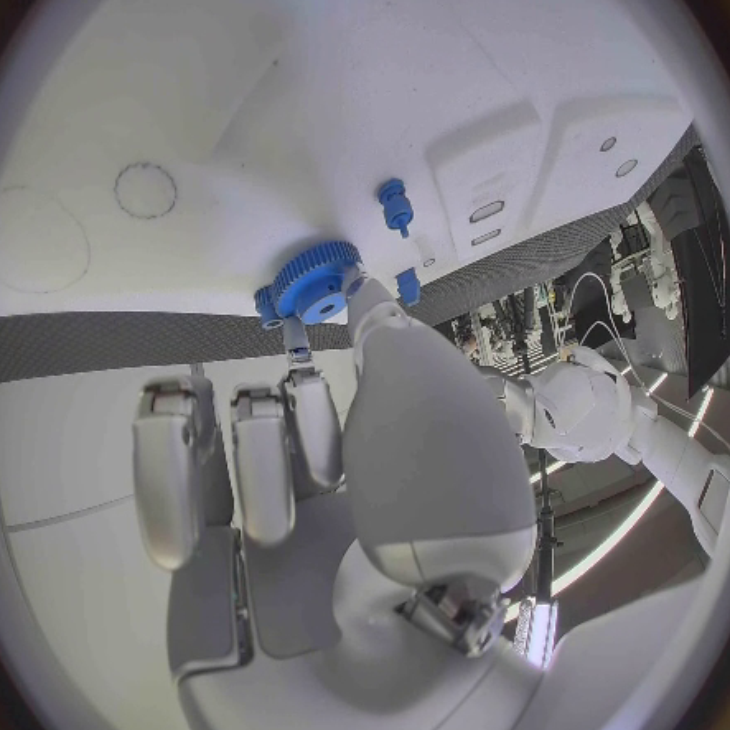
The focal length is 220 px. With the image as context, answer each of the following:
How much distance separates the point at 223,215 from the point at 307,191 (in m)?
0.035

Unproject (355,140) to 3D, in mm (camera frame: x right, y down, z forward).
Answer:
(-3, -61, 62)

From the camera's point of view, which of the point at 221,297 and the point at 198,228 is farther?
the point at 221,297

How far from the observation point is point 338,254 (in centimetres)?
11.8

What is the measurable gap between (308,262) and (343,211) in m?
0.031

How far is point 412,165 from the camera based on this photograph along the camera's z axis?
0.079 metres

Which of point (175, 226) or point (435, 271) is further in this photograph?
point (435, 271)

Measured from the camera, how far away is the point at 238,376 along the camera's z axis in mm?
781

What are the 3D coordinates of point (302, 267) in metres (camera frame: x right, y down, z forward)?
(-0.035, -0.043, 0.117)

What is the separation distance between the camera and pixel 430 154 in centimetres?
7.4

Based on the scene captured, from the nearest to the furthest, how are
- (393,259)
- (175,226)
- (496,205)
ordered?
(175,226) → (496,205) → (393,259)

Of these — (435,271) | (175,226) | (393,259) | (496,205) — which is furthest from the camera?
(435,271)

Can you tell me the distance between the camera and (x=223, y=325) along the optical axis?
0.170m

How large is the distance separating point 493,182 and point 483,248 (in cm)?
8.6

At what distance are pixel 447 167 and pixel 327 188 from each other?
0.055 metres

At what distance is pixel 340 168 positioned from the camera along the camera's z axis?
0.072 meters

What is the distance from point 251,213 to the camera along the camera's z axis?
0.250ft

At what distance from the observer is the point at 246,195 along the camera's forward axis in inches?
2.61

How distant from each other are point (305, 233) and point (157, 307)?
0.104m

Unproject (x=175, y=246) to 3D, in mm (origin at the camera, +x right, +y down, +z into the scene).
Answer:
(-82, -41, 70)

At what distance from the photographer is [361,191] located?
88mm

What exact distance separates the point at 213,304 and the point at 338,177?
0.113 metres

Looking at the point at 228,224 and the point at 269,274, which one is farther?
the point at 269,274
